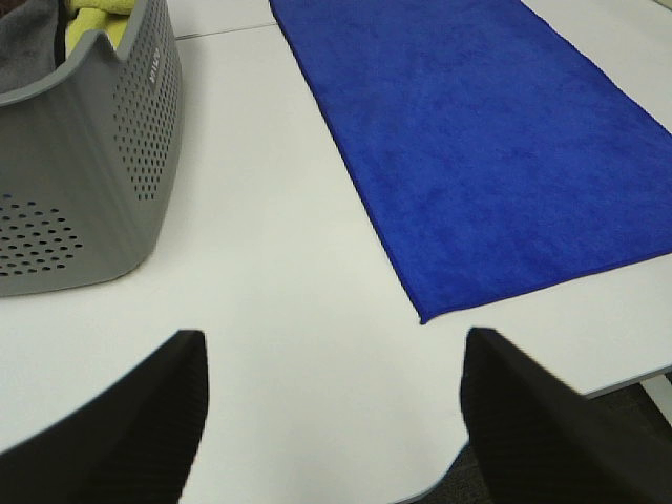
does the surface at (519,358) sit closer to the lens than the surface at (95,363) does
yes
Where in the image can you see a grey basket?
(85,200)
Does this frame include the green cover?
no
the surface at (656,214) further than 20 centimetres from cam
yes
